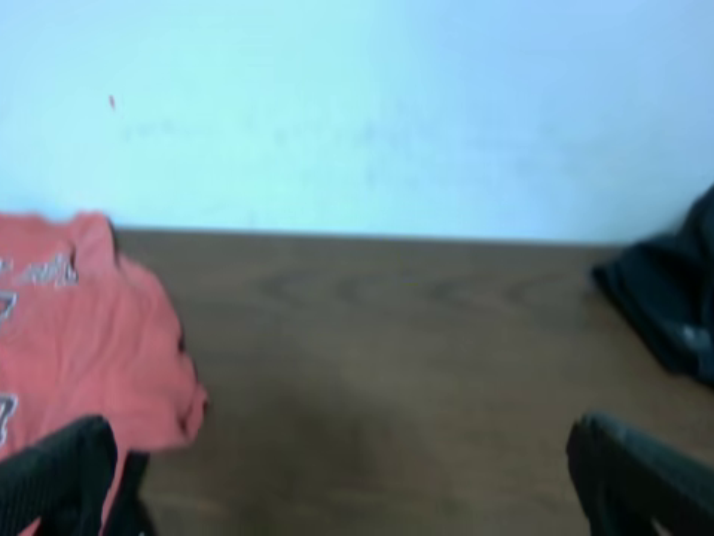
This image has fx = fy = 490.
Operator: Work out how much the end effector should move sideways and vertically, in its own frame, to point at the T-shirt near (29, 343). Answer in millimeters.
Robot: left by 285 mm and down by 178 mm
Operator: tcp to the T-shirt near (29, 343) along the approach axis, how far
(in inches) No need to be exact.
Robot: 11 in
